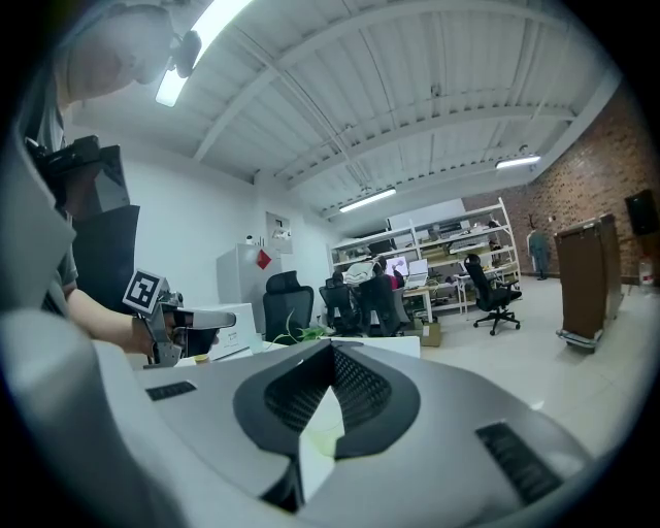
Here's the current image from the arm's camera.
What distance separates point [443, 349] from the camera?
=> Approximately 1.50m
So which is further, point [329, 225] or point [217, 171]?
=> Point [329, 225]
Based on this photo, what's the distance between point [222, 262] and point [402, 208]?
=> Approximately 3.84m
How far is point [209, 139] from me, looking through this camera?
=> Approximately 1.19m
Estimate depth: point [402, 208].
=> Approximately 3.54m
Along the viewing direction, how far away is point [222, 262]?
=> Approximately 1.43m
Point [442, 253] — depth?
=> Approximately 2.55m
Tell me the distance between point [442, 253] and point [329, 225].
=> Approximately 2.87m
